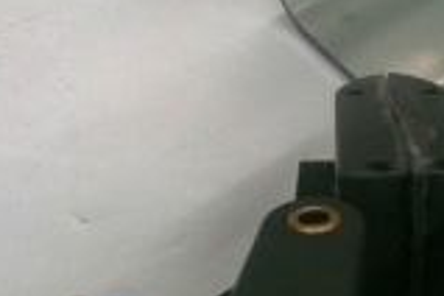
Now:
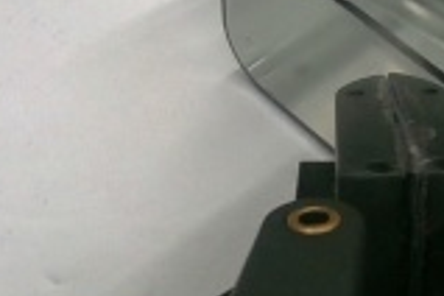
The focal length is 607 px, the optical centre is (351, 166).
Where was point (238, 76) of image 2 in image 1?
[283, 21]
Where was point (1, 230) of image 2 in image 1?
[29, 164]
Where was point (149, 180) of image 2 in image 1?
[185, 121]
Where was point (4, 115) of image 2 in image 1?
[38, 48]
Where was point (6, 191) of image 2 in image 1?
[37, 124]
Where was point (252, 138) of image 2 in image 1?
[295, 85]
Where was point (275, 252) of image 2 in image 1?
on the gripper
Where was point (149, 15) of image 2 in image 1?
out of view
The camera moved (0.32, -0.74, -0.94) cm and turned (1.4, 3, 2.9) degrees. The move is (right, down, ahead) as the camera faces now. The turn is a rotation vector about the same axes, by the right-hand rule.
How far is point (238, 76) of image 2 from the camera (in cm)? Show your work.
In image 1: (283, 21)
Lens distortion: small
Without the rotation = (283, 21) rotated by (-1.4, -3, -2.9) degrees = (244, 40)
Shift in y = 40 - 76 = -36 px
Pixels from centre = 40 - 166 = -126 px
Depth = (focal length * move down - pixels from centre * move ahead) / shift = (607 * (-0.74) - (-126) * (-0.94)) / (-36) = (-449.18 - 118.44) / (-36) = -567.62 / (-36) = 15.8 cm
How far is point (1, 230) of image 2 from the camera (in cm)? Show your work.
In image 1: (29, 164)
Lens distortion: small
Without the rotation = (29, 164) rotated by (-1.4, -3, -2.9) degrees = (-12, 197)
Shift in y = 197 - 230 = -33 px
Pixels from centre = 197 - 166 = 31 px
Depth = (focal length * move down - pixels from centre * move ahead) / shift = (607 * (-0.74) - 31 * (-0.94)) / (-33) = (-449.18 - (-29.14)) / (-33) = -420.04 / (-33) = 12.7 cm
